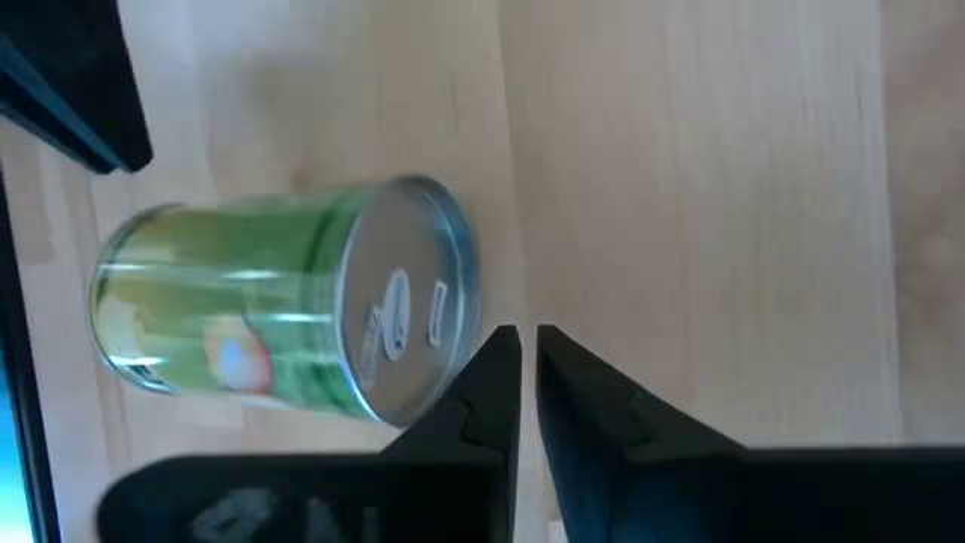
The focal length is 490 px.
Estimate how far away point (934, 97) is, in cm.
10.9
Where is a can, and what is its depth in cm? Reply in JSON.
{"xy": [293, 299], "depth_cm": 10.7}
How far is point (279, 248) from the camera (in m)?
0.113
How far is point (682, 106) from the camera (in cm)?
13.2
